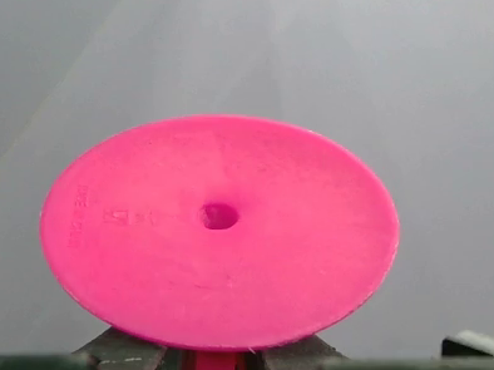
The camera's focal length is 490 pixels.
the disc physical width - 7.2 cm.
estimated depth of the disc - 10.1 cm.
